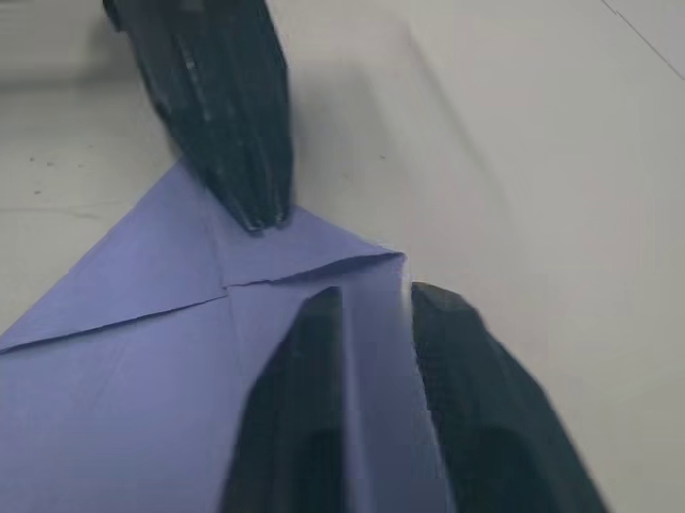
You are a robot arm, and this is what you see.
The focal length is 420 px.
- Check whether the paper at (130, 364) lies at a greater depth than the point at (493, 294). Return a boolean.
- false
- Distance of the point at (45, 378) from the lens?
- The point at (45, 378) sits 0.089 metres from the camera.
